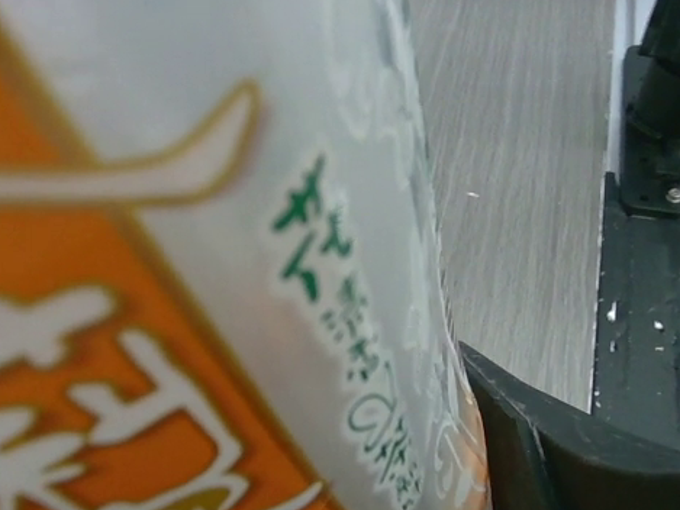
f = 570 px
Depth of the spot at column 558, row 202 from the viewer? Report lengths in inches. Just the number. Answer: 17.4
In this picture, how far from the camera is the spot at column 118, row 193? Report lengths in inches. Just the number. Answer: 1.9
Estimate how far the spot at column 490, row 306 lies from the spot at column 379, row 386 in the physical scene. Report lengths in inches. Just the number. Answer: 13.5
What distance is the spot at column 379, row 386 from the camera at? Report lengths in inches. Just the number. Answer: 2.6
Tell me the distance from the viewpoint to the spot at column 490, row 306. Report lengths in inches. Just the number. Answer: 15.5
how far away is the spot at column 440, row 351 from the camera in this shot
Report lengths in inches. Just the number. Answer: 3.1
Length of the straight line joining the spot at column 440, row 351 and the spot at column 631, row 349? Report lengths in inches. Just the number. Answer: 13.2
